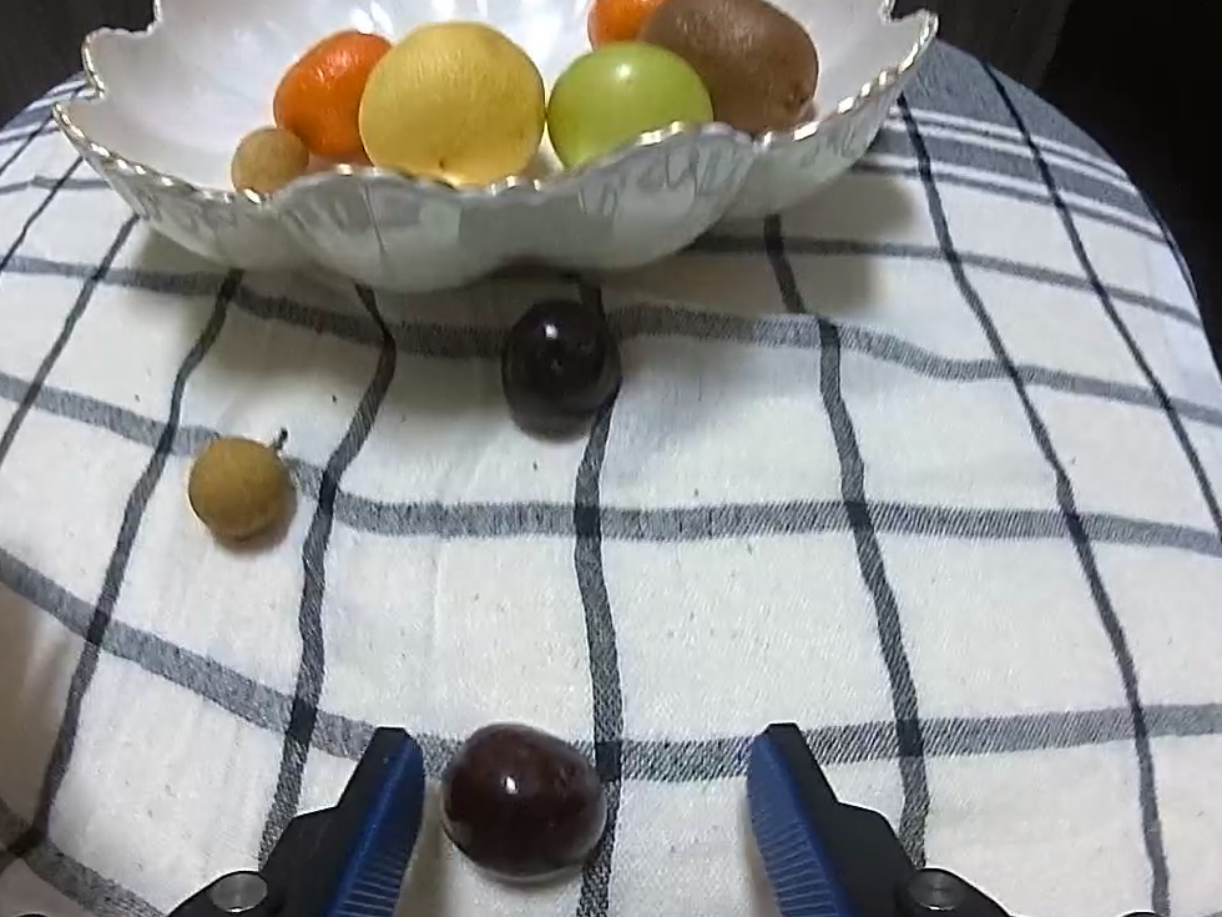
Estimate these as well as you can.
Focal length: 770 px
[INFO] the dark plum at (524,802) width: 2.7 cm.
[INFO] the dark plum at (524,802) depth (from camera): 11.4 cm.
